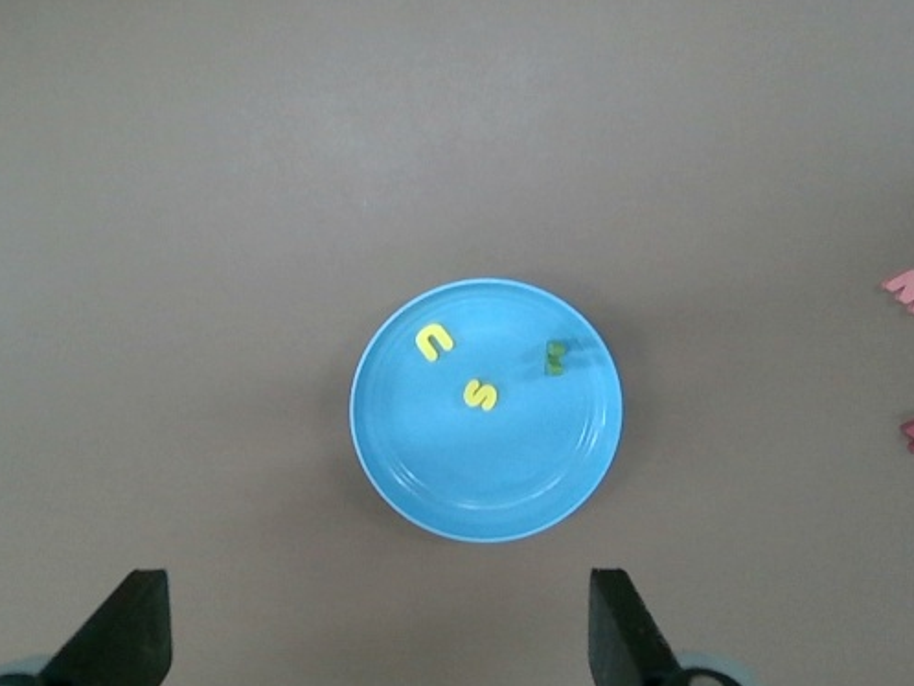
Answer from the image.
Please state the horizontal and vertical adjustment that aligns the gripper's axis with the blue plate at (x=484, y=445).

right by 5.3 centimetres, down by 6.9 centimetres

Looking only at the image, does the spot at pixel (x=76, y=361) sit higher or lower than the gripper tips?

higher

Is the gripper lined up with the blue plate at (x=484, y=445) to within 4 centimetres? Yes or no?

no

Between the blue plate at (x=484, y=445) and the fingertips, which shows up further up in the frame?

the blue plate at (x=484, y=445)

